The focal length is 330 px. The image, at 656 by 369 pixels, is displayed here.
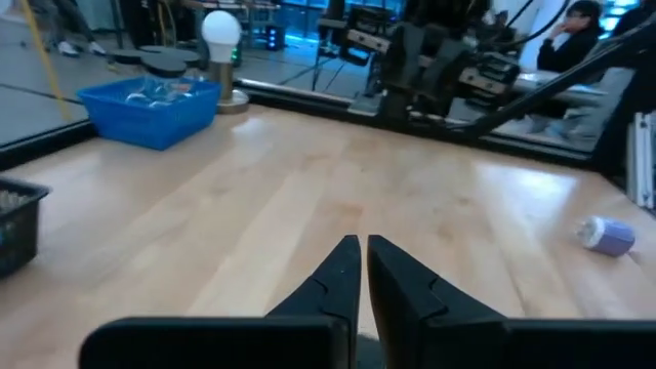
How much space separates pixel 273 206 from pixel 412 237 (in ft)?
0.46

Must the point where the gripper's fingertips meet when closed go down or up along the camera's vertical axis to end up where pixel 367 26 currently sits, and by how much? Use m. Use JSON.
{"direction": "up", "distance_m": 0.194}

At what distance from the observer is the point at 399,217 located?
34.8cm

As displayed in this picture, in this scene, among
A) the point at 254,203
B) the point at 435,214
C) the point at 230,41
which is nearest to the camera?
the point at 254,203

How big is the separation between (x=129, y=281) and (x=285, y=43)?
4.57m

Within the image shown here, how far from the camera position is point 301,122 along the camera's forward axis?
571 mm

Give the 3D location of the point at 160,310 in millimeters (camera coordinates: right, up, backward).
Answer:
(-108, -77, -210)

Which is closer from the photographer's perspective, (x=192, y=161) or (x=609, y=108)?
(x=192, y=161)

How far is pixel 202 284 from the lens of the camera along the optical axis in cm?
23.3

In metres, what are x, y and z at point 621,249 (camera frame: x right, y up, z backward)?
(0.291, -0.061, -0.329)

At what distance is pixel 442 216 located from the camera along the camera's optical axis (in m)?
0.36

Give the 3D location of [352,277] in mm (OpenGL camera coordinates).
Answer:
(5, -20, -75)

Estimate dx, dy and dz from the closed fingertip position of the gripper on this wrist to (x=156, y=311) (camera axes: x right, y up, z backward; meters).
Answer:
(-0.121, -0.059, -0.100)

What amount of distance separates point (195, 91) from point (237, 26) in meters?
0.14

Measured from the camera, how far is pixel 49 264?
22.9 centimetres

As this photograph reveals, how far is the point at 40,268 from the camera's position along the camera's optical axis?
225mm

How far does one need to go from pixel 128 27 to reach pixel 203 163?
4.11m

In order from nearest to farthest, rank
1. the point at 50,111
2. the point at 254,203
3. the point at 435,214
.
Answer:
the point at 254,203
the point at 435,214
the point at 50,111

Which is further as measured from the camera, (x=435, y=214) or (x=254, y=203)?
(x=435, y=214)

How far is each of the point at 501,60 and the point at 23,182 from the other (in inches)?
16.16

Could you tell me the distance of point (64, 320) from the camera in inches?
7.64

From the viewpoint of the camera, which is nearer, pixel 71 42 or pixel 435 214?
pixel 435 214

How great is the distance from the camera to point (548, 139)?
2.024ft

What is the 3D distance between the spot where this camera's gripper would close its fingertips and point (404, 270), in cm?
3.2

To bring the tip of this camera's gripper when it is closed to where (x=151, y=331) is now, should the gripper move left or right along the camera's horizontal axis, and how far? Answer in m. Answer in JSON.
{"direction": "left", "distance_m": 0.029}

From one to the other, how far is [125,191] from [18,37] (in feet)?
18.58

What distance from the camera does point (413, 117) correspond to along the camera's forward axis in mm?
605
